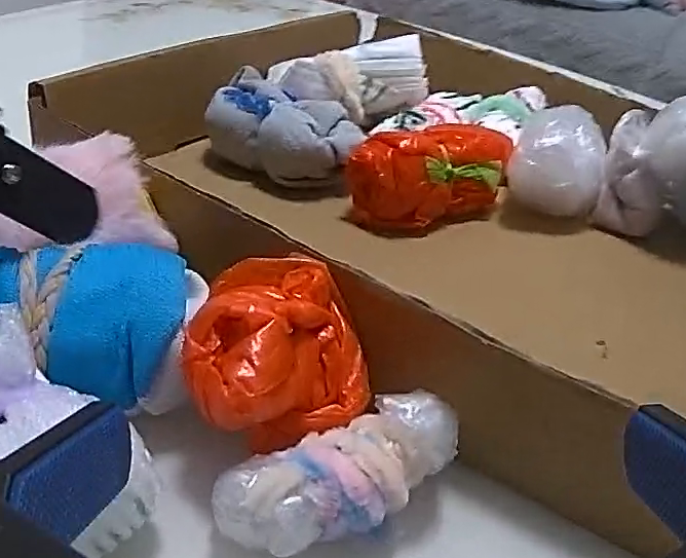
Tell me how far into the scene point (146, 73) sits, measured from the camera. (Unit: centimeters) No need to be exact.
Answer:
32 centimeters.
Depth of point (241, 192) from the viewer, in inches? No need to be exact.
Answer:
13 inches.
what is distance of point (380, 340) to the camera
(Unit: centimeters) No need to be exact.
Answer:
20 centimeters.
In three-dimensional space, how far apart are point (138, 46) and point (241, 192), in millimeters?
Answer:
241 millimeters.
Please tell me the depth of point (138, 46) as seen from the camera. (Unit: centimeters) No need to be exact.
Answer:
50 centimeters.
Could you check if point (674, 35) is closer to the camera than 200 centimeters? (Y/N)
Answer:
Y.
